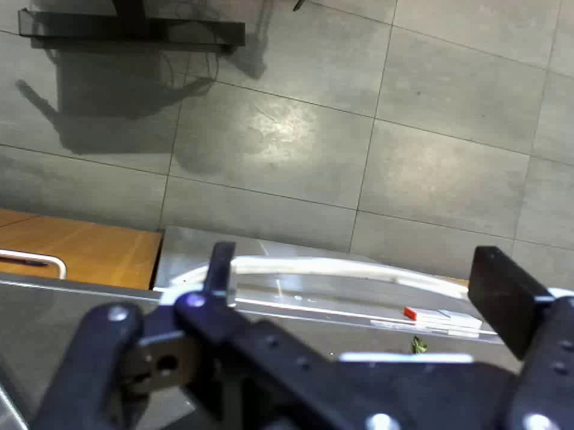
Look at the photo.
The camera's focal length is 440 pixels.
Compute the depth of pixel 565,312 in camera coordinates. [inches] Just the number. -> 5
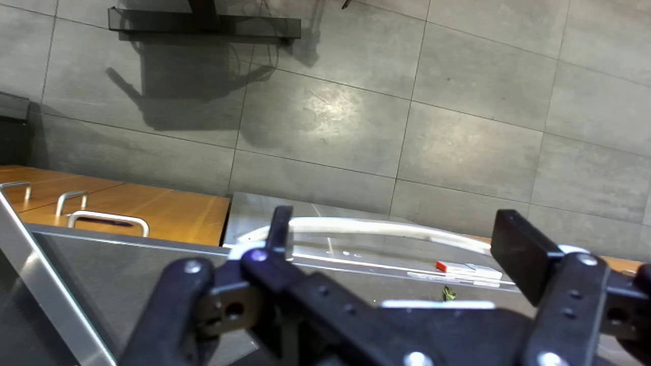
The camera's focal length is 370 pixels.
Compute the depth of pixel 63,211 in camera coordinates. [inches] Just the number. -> 25
